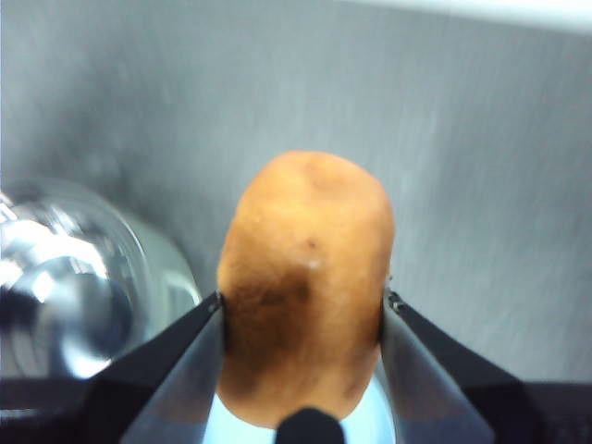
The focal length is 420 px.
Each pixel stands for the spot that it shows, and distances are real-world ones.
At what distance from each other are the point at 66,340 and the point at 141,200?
0.185 metres

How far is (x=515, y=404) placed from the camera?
0.210 feet

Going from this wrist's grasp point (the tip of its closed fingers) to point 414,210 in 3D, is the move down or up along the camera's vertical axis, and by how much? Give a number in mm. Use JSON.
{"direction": "up", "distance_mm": 38}

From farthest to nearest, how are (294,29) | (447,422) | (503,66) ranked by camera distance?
(294,29)
(503,66)
(447,422)

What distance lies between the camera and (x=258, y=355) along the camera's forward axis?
11.6cm

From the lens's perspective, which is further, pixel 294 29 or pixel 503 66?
pixel 294 29

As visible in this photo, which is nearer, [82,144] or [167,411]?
[167,411]

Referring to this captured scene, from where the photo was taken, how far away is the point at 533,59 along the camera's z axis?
0.515 meters

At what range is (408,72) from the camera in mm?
527

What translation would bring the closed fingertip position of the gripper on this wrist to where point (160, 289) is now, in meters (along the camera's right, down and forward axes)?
(-0.113, 0.029, 0.197)

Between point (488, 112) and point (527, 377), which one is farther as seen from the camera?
point (488, 112)

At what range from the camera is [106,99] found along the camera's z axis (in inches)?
22.01

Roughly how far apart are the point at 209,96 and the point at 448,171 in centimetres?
31.4

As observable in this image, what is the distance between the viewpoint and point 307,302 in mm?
108

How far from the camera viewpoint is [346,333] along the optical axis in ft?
0.366

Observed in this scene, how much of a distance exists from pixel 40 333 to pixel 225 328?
34.6 centimetres

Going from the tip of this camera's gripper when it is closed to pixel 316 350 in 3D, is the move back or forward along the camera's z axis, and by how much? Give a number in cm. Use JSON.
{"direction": "back", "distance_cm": 2.3}

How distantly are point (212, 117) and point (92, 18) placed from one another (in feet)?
0.859

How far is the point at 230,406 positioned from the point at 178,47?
55.7cm

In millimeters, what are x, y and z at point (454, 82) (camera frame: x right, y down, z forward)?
(186, -170, 515)

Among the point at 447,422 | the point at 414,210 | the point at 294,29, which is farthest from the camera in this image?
the point at 294,29

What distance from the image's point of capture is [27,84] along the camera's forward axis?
22.82 inches

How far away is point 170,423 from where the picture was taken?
87 millimetres

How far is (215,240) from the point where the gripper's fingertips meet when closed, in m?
0.362

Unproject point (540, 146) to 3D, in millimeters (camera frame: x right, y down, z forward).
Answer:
(272, -85, 480)

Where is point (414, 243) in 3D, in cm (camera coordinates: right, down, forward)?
(12.3, 2.5, 46.0)

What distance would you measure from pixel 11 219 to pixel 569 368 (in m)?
0.544
